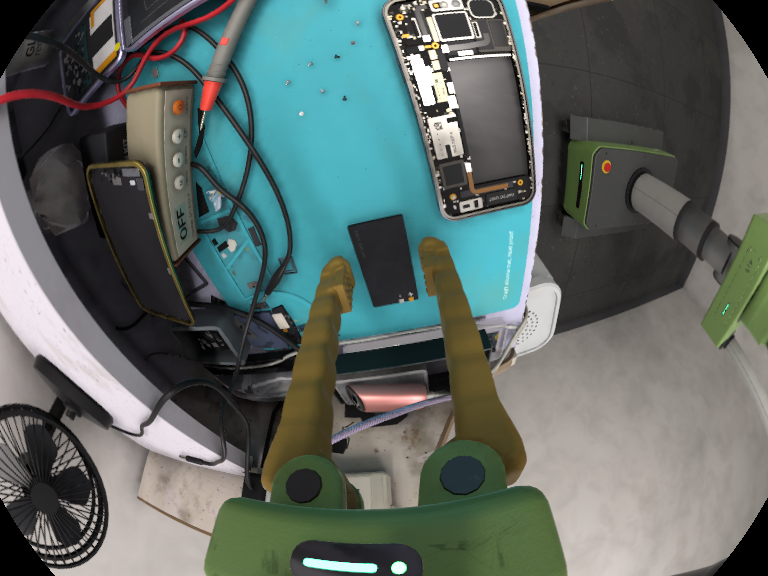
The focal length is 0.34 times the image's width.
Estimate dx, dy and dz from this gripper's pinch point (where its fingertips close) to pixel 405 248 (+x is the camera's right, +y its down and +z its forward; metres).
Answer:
(0.014, -0.013, 0.010)

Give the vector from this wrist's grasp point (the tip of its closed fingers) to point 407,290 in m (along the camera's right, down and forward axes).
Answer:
(0.017, 0.017, 0.035)

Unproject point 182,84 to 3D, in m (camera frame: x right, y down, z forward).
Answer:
(-0.116, -0.117, 0.087)

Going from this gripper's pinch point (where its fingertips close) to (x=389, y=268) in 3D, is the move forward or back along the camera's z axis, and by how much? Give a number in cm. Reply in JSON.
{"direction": "forward", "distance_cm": 2.1}

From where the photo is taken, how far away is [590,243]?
1.064 meters

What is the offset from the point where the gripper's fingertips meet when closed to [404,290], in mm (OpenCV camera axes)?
(15, 17, 35)

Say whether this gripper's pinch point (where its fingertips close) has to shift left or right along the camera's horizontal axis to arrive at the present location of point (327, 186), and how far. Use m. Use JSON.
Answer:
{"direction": "left", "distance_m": 0.037}

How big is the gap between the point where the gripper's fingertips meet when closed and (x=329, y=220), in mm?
49

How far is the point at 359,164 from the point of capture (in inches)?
5.83

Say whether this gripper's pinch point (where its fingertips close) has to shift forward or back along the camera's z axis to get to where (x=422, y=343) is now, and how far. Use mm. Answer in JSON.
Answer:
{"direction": "forward", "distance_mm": 68}

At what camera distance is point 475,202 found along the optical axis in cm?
15.9

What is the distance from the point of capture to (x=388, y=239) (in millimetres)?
178

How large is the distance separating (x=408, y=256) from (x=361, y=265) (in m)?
0.035

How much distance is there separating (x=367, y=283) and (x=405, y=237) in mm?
48

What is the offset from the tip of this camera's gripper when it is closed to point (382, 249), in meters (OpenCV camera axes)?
(-0.002, -0.012, 0.010)

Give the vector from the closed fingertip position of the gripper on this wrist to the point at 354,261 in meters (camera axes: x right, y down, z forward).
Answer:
(-0.023, -0.005, 0.020)

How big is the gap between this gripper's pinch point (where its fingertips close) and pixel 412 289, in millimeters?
44

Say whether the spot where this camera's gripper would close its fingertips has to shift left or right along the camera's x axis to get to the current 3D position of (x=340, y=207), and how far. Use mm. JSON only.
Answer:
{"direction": "left", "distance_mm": 30}

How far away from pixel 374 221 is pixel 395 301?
0.238 ft

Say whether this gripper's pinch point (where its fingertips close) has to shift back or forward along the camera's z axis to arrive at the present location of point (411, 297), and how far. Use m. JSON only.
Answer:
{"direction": "forward", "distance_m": 0.039}
